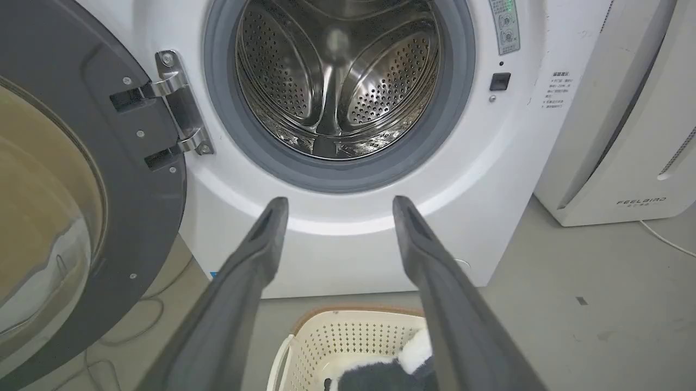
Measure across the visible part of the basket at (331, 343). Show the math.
True span ≈ 22.9 cm
Endpoints: (270, 373), (407, 308)
Span in pixels = √((407 - 270)² + (373 - 308)²) = 152 px
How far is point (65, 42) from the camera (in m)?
0.224
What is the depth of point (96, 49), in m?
0.242
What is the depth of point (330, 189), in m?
0.443
